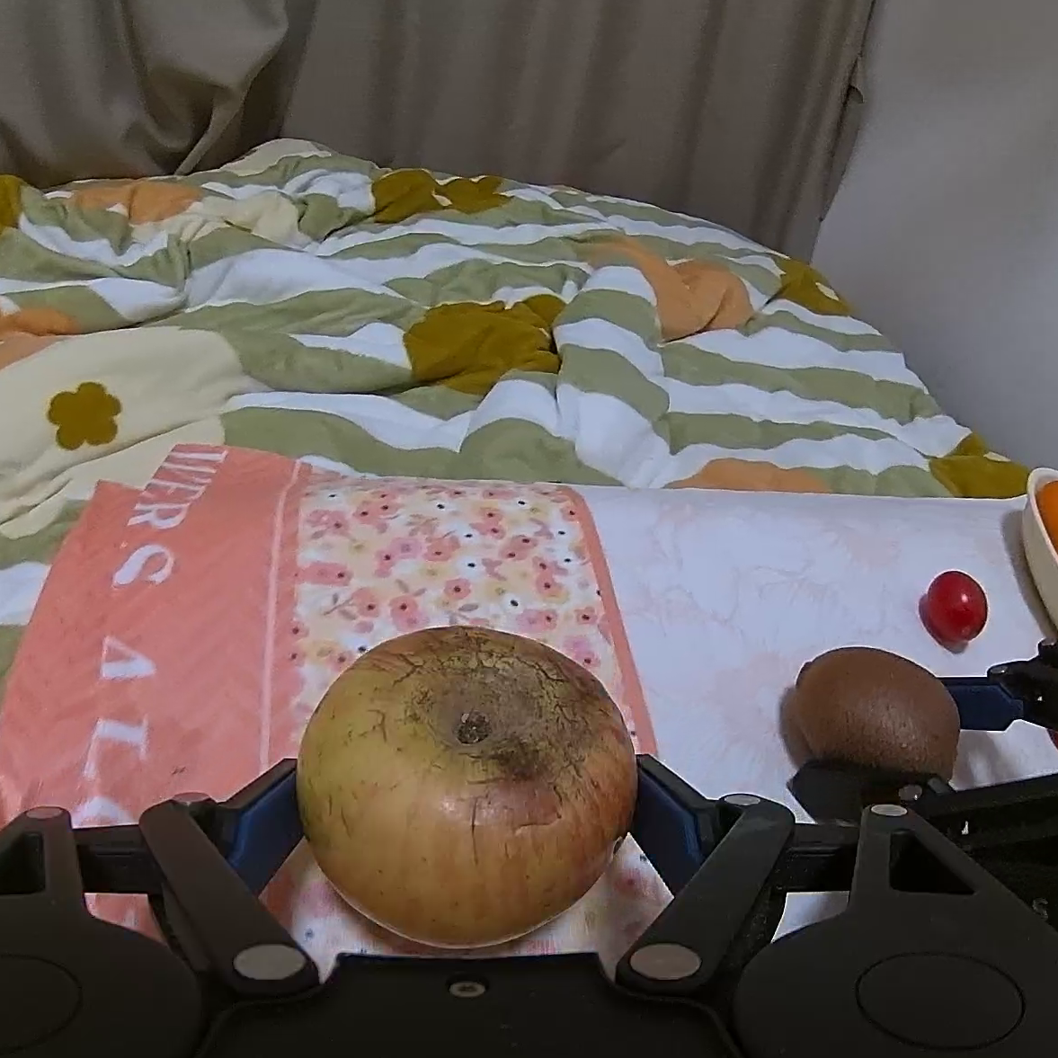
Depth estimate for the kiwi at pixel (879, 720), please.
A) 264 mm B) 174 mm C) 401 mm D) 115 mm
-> B
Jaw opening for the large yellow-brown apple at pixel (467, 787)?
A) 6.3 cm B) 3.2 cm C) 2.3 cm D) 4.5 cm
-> A
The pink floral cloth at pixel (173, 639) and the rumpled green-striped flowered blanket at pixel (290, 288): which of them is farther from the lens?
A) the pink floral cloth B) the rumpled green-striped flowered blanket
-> B
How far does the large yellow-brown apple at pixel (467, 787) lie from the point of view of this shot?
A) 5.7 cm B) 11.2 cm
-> B
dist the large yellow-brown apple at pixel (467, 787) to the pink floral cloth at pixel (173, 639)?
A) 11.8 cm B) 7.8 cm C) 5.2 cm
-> A
